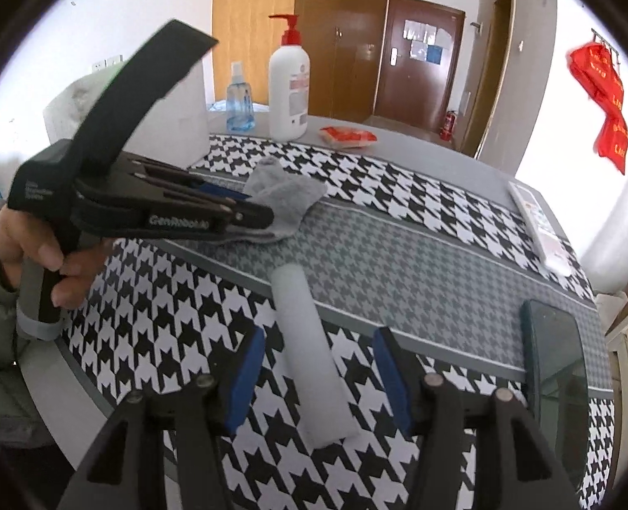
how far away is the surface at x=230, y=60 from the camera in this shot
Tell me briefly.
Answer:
I'd say 116.6 centimeters.
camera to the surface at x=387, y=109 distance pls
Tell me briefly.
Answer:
About 312.5 centimeters from the camera.
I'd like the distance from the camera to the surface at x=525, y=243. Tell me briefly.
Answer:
Maybe 21.5 centimeters.
